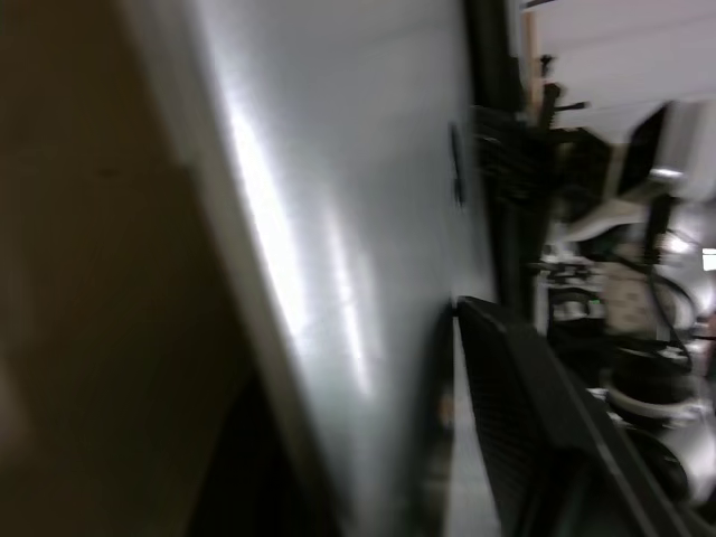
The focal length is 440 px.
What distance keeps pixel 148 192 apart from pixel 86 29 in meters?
0.022

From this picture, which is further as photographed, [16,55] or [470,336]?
[470,336]

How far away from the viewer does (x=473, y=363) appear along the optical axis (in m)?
0.081

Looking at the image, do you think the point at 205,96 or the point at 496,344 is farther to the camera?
the point at 496,344

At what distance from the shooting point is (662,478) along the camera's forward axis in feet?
1.013

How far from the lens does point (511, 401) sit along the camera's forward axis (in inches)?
2.59

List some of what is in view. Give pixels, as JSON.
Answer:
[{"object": "lid", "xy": [336, 224]}]

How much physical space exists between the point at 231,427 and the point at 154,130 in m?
0.043

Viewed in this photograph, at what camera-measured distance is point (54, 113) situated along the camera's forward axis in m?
0.062

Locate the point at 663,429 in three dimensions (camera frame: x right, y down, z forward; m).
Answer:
(0.220, 0.116, 0.315)

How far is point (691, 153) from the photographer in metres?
0.182

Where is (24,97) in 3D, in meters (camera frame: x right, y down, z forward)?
(-0.047, -0.024, 0.060)

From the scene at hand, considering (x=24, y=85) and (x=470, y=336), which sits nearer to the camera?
(x=24, y=85)

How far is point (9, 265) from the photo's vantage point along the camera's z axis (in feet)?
0.216

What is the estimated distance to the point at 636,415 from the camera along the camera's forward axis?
12.76 inches

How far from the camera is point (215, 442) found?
0.065 metres
